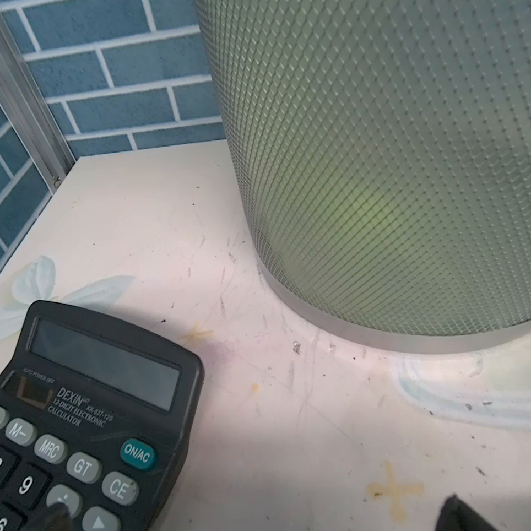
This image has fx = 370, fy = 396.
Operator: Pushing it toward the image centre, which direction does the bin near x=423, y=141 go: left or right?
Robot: left
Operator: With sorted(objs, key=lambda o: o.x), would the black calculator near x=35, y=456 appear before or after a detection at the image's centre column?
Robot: before
